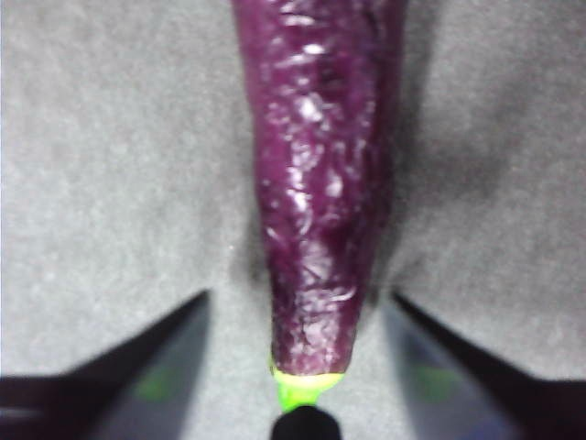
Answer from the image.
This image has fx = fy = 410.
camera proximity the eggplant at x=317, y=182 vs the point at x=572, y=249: the eggplant at x=317, y=182
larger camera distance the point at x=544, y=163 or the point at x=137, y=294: the point at x=137, y=294
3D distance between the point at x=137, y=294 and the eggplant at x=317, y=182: 9 centimeters
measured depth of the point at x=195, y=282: 14 centimeters
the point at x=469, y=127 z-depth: 12 centimeters
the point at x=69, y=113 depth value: 14 centimeters
